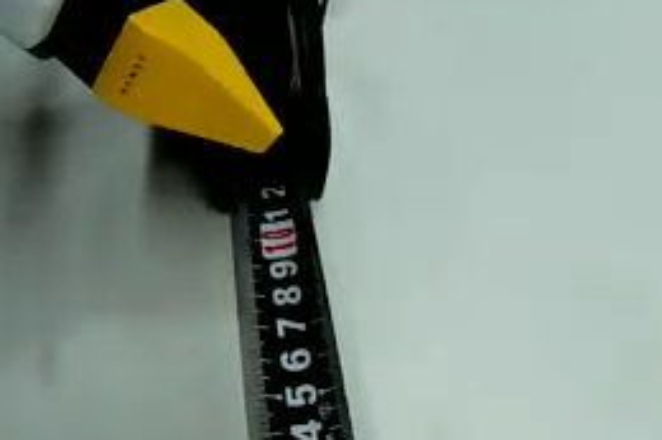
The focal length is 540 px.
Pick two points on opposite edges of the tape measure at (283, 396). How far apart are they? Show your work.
Physical size: about 2.3 cm
Edge pixels: (250, 402), (343, 386)
Size in the image = sqrt((343 - 250)^2 + (402 - 386)^2) = 94 px
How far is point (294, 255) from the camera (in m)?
0.157
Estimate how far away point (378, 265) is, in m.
0.165
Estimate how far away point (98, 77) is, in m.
0.124
